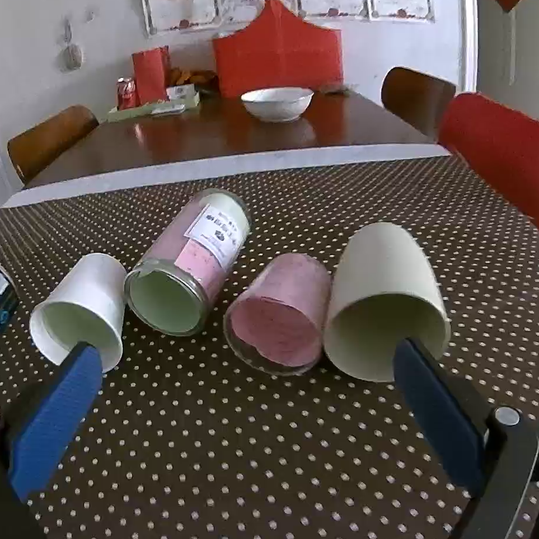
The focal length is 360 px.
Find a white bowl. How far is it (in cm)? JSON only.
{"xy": [277, 103], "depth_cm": 75.2}
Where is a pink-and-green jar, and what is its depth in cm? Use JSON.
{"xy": [188, 270], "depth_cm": 25.7}
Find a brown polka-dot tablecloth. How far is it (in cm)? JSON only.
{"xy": [246, 465], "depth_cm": 18.5}
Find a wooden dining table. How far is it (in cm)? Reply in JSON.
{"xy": [223, 130], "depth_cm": 77.8}
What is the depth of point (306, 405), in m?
0.218
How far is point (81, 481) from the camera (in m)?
0.174
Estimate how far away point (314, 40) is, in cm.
100.4
